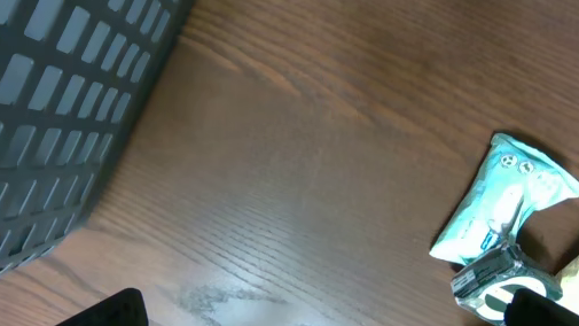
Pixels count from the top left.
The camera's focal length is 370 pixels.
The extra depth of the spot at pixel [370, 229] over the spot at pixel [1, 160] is 129 mm.
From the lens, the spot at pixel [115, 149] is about 343 mm away.
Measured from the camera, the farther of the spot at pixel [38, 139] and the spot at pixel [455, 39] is the spot at pixel [455, 39].
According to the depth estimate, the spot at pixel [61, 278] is 363 mm from the camera.
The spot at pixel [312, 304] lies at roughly 338 mm from the camera.
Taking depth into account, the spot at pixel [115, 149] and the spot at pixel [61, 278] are 136 mm apart.
